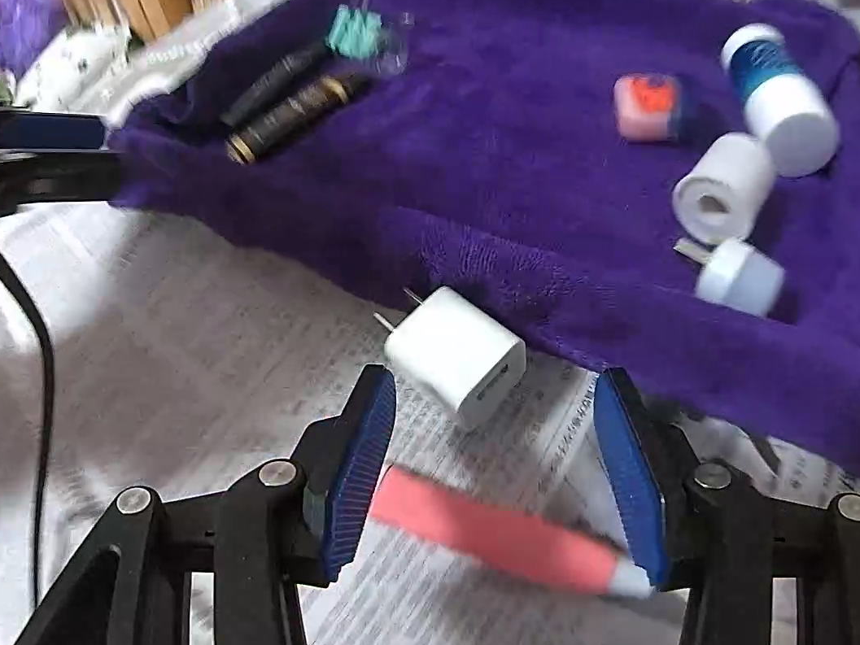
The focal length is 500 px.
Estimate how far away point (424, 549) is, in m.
0.117
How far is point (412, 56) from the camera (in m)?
0.262
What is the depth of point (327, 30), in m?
0.288
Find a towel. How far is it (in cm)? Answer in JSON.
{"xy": [482, 172], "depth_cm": 19.8}
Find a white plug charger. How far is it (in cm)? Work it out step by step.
Position in the image: (446, 345)
Endpoints: (408, 314), (507, 395)
Size in the image = sqrt((507 - 408)**2 + (395 - 314)**2) = 128 px
Actual size ~ 3.6 cm
Depth = focal length * actual size / size in the image = 500 * 3.6 / 128 = 14.1 cm
